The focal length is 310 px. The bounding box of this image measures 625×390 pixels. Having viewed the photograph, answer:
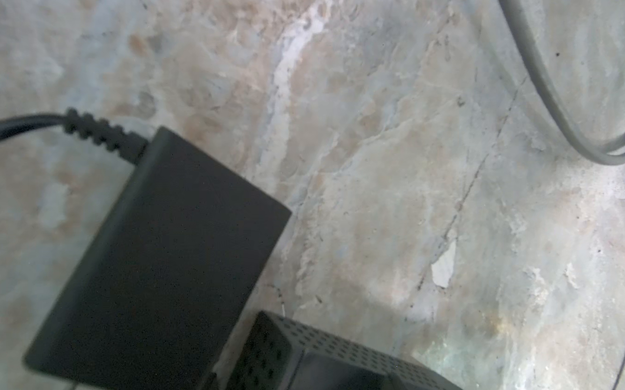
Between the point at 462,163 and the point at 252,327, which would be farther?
the point at 462,163

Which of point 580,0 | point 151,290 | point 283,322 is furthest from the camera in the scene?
point 580,0

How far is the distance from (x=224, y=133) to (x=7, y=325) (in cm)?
6.8

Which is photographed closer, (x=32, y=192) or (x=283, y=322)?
(x=32, y=192)

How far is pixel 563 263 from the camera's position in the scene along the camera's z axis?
0.198 m

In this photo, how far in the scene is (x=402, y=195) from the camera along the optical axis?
12.7cm

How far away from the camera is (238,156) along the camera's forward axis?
0.093 meters

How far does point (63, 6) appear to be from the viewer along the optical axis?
7.0 cm

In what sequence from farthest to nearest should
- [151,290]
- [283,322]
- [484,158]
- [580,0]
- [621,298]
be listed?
[621,298] → [580,0] → [484,158] → [283,322] → [151,290]

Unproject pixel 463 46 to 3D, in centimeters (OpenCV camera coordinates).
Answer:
(6.3, -5.8, 13.7)

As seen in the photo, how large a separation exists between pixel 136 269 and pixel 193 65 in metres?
0.053

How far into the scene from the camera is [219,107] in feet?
0.292

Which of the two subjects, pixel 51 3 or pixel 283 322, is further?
pixel 283 322

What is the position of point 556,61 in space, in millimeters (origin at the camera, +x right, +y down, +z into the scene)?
(127, -65, 174)

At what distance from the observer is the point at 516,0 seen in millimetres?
127

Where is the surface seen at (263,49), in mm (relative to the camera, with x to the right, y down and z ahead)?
(-15, -40, 94)

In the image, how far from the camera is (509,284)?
17.1 cm

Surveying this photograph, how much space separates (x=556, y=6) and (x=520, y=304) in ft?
0.481

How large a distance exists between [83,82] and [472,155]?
14.6 centimetres

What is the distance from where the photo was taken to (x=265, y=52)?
0.310 ft

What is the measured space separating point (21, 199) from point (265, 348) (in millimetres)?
70

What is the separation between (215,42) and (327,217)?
0.202 feet

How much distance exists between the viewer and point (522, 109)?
0.532 feet
